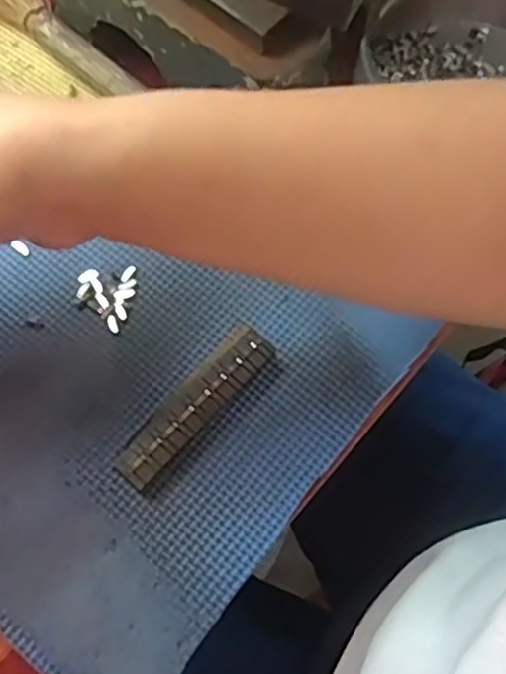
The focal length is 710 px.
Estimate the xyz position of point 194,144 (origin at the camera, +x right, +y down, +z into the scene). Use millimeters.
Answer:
(-20, -64, 247)

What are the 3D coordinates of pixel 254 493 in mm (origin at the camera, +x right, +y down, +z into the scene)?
(1, 77, 344)

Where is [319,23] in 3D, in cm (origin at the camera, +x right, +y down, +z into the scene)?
(3.1, -15.2, 37.0)

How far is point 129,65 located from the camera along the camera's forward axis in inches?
16.89

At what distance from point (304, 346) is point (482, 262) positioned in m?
0.119

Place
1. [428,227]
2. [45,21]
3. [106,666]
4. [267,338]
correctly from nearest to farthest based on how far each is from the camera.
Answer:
[428,227]
[106,666]
[267,338]
[45,21]

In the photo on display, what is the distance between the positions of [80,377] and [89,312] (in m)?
0.037

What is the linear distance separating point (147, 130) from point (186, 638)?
218mm

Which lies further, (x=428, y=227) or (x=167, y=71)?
(x=167, y=71)

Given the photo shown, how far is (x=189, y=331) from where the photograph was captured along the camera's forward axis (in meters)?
0.378

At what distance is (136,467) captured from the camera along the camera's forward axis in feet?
1.091

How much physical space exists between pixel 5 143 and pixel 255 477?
0.192 meters

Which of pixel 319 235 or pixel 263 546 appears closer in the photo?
pixel 319 235

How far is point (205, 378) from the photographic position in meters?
0.353

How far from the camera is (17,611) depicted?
0.311 metres

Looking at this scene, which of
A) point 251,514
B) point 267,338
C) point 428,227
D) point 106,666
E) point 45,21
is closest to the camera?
point 428,227

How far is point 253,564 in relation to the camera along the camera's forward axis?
1.089ft

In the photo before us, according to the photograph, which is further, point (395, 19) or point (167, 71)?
point (395, 19)

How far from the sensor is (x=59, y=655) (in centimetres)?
30.6

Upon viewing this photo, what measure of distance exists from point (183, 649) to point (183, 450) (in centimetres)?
9.3

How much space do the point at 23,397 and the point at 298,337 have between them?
5.76 inches

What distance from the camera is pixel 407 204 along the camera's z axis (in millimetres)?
269

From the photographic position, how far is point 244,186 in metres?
0.257
